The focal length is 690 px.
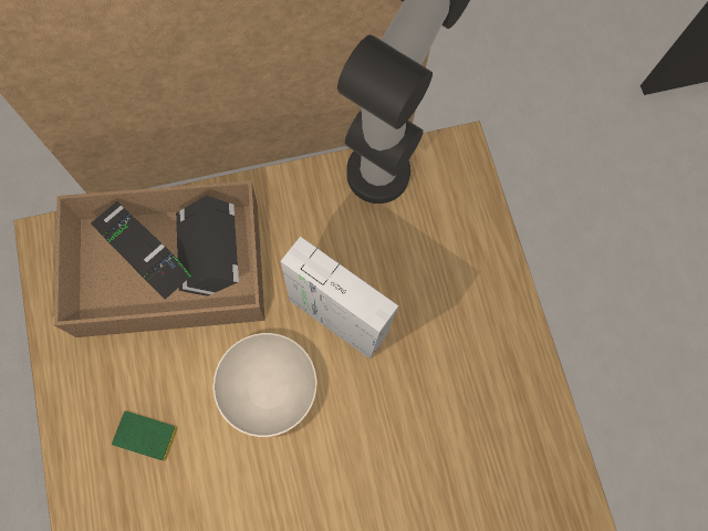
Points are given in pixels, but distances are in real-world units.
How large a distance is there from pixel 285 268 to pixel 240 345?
0.793 feet

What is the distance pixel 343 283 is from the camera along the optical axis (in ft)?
3.814

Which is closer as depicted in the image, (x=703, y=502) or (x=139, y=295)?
(x=139, y=295)

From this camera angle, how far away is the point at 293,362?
138.0cm

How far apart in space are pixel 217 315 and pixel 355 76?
0.541 meters

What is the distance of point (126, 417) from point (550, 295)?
136.8cm

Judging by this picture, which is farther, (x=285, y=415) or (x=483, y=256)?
(x=483, y=256)

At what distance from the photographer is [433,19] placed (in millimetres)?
1192

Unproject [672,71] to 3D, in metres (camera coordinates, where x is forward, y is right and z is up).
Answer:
(2.268, 1.039, 0.634)

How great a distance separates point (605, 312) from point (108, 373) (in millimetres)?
1501

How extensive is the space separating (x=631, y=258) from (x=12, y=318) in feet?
6.348

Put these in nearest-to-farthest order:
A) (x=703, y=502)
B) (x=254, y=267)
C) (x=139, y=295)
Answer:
(x=254, y=267) < (x=139, y=295) < (x=703, y=502)

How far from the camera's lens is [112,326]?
1.344m

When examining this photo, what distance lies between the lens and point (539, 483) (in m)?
1.351

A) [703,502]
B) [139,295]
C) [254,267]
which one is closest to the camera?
[254,267]

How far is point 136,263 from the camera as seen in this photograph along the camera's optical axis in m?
1.270

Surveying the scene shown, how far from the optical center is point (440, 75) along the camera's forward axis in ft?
7.856

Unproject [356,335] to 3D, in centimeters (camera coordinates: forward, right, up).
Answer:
(129.1, 0.5, -13.1)

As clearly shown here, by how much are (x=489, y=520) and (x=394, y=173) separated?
691 mm

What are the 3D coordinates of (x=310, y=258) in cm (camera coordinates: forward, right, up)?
(117.3, -7.4, 1.2)

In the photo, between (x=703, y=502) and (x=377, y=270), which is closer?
(x=377, y=270)

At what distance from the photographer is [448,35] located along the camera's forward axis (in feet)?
8.011

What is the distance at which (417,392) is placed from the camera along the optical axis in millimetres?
1394
